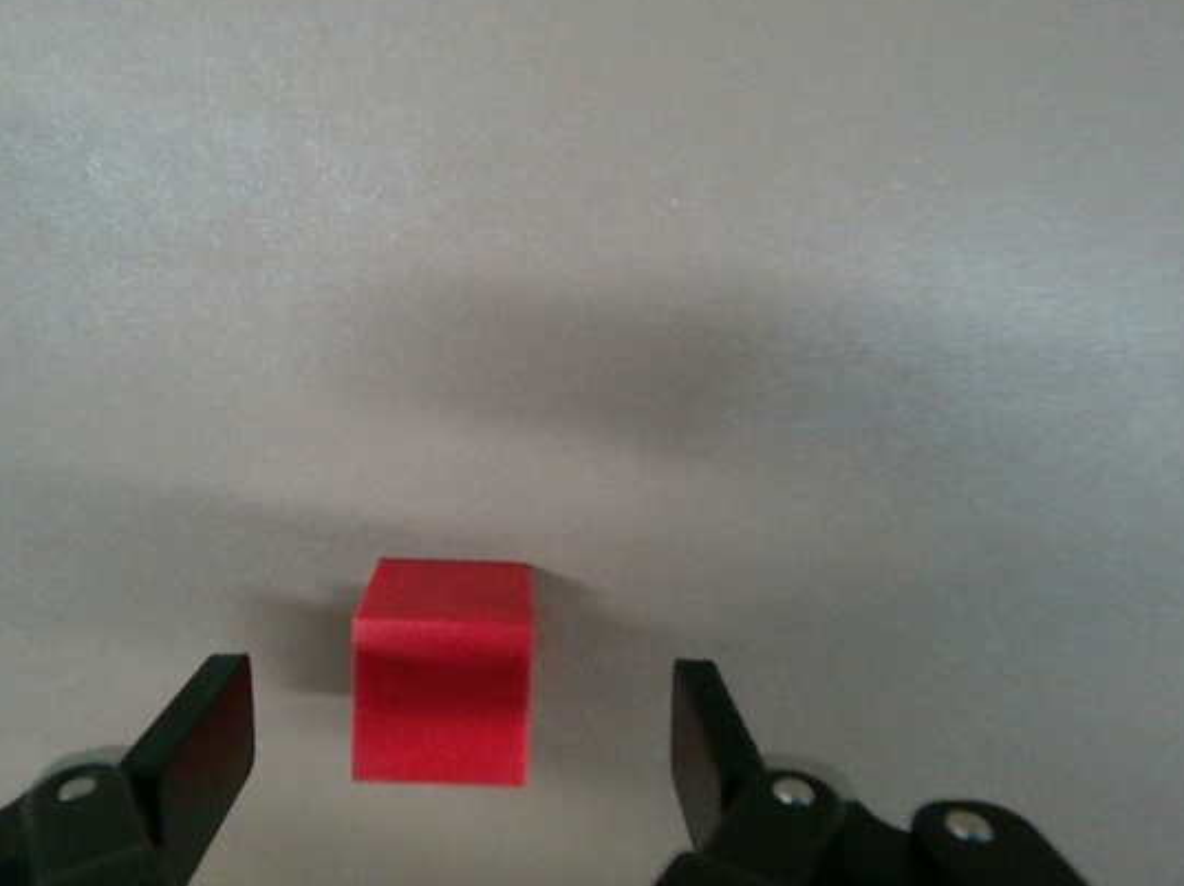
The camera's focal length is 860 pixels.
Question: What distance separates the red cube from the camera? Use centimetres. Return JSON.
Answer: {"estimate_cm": 15.2}

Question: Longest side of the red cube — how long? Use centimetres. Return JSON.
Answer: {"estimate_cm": 4.5}

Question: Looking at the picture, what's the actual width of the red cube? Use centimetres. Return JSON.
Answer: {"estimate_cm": 3.2}

